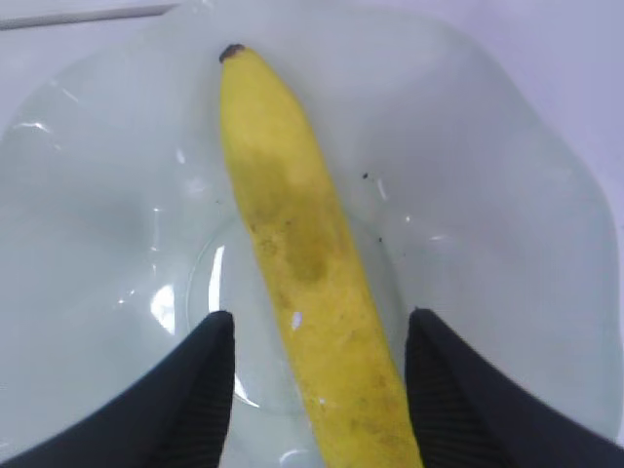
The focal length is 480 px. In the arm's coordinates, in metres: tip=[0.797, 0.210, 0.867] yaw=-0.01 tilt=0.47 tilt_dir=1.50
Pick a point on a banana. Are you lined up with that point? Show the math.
Banana: at (349, 382)
Going straight down, the gripper lands at: (316, 324)
Offset right in the picture ~ 0.011 m
Offset up in the picture ~ -0.019 m
Picture right, in the arm's axes = (cos(yaw), sin(yaw)) = (cos(-0.01), sin(-0.01)) = (1.000, -0.010)
Picture up, in the arm's axes = (-sin(yaw), cos(yaw)) = (0.010, 1.000)
Move = offset right * picture right + offset up * picture up = 0.011 * (1.000, -0.010) + (-0.019) * (0.010, 1.000) = (0.011, -0.019) m
Goal = tip + move = (0.797, 0.210) + (0.011, -0.019) = (0.808, 0.191) m
Distance to move = sqrt(0.011**2 + (-0.019)**2) = 0.022 m
Lined up (within 0.02 m)? 0.022 >= 0.02, so no
